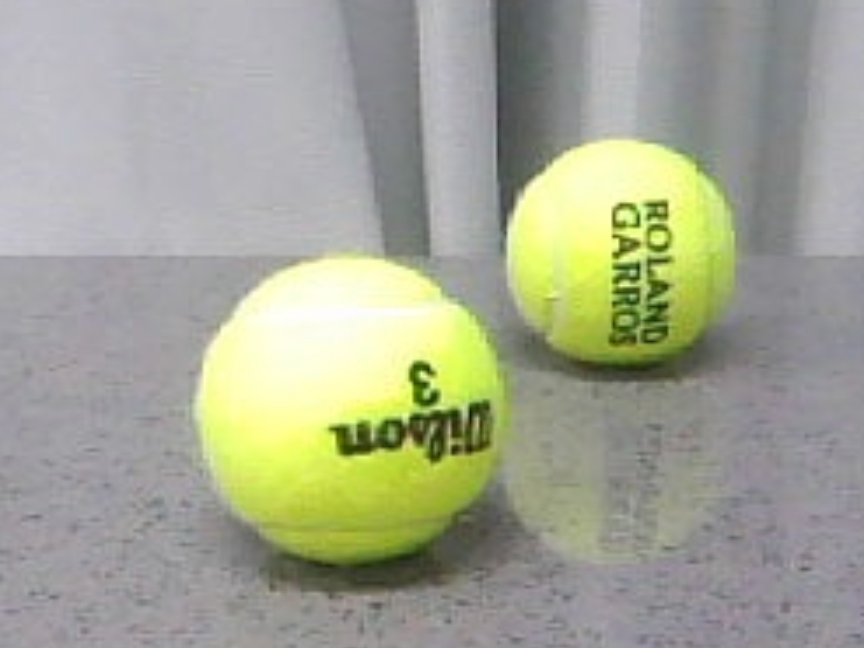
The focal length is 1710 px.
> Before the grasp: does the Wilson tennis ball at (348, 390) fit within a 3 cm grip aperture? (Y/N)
N.
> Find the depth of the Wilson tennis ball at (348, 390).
About 13.9 in.
